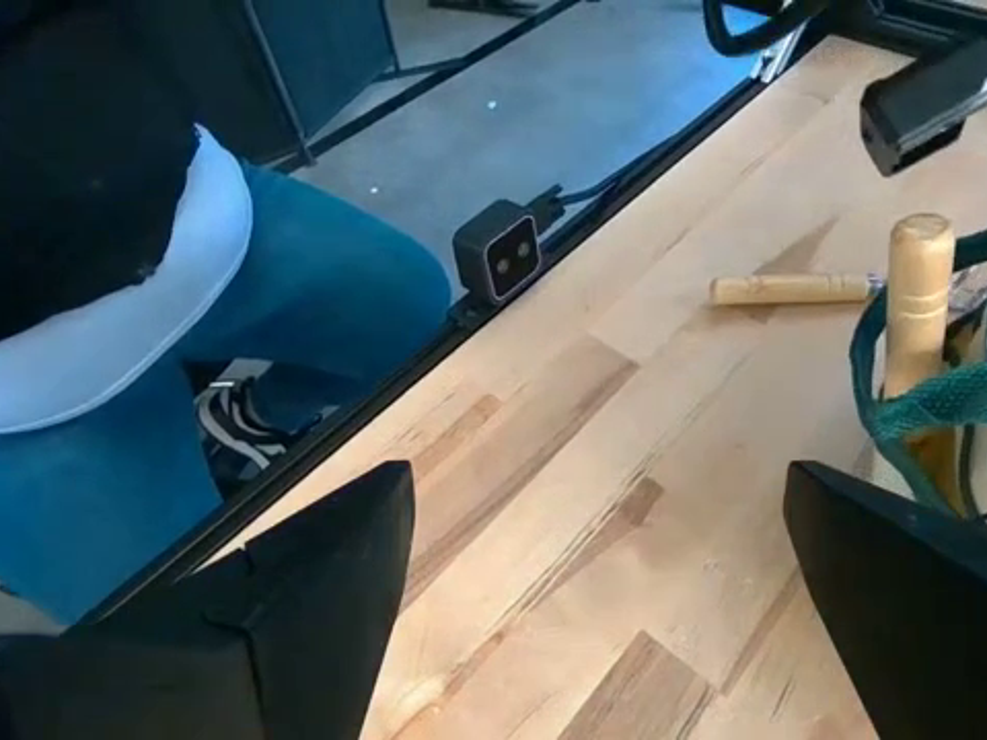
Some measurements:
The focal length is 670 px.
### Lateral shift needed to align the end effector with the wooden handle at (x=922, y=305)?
right by 8.7 cm

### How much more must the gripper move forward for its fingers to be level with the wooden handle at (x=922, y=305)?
approximately 7.3 cm

